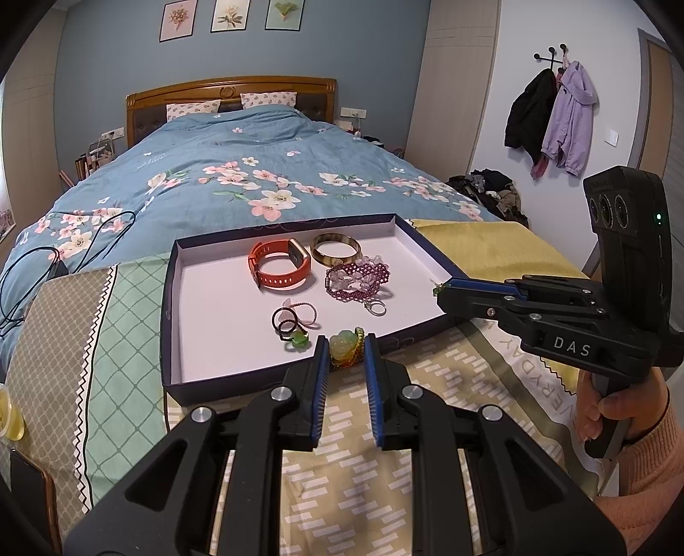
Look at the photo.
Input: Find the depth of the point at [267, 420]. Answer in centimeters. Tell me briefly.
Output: About 6.6 centimetres from the camera.
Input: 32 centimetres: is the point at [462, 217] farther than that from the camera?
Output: Yes.
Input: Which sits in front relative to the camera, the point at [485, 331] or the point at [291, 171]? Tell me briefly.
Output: That would be the point at [485, 331].
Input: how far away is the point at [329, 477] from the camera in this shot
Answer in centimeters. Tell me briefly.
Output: Its depth is about 13.0 centimetres.
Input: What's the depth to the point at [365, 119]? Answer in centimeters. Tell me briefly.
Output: 220.6 centimetres or so.
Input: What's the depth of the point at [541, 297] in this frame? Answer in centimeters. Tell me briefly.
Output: The depth is 14.9 centimetres.
